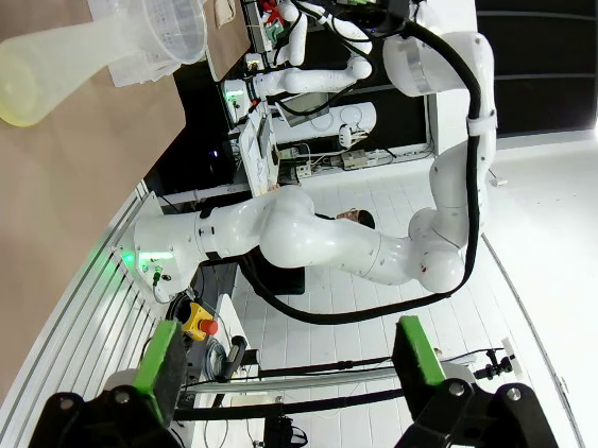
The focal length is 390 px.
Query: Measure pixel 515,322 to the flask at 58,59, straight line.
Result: 3.20 m
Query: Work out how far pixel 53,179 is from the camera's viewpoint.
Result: 0.39 m
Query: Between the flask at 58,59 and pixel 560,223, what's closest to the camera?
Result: The flask at 58,59
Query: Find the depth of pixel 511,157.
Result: 4.40 m
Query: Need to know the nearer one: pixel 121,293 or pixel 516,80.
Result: Pixel 121,293
